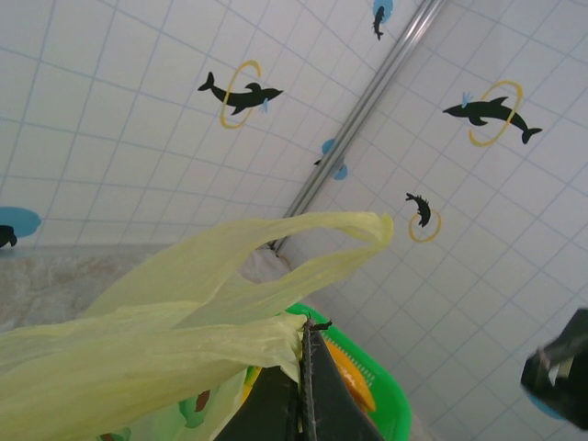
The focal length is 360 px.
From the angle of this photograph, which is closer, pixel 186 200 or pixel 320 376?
pixel 320 376

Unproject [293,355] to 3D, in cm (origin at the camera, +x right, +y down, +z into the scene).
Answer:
(0.0, 2.8, 7.6)

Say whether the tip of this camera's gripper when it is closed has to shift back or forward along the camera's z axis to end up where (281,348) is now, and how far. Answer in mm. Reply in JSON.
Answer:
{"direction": "back", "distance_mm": 17}

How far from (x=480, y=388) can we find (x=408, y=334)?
0.171 m

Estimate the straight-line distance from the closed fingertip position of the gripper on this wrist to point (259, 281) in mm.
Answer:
724

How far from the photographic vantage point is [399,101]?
0.846m

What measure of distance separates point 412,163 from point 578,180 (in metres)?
0.307

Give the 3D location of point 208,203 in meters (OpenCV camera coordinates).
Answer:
(-0.182, -0.040, 0.772)

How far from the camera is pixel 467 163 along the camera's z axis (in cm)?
75.7

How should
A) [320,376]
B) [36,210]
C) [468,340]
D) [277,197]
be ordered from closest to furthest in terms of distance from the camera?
1. [320,376]
2. [36,210]
3. [468,340]
4. [277,197]

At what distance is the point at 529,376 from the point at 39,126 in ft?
1.881

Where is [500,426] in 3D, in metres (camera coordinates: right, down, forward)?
(0.410, 0.404, 0.704)

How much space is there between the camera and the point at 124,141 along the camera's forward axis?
22.03 inches

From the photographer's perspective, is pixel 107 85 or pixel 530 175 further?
pixel 530 175

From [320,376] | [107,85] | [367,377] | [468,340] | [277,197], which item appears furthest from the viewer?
[277,197]

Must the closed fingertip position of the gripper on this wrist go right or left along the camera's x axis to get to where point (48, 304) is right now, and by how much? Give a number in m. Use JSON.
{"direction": "left", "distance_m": 0.333}

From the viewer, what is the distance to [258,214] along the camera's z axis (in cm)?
91.4

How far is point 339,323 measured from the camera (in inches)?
36.21

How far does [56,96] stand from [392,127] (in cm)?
67.4

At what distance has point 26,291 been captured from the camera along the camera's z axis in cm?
48.2

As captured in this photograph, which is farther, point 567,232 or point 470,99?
point 470,99

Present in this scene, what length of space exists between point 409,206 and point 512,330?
1.061 feet

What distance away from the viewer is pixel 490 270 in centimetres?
72.6

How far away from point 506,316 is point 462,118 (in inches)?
16.35

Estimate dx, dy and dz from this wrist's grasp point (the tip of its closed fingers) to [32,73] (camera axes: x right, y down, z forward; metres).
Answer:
(-0.315, -0.211, 0.333)

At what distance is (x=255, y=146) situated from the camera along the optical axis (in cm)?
75.5

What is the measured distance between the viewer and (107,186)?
0.591 meters
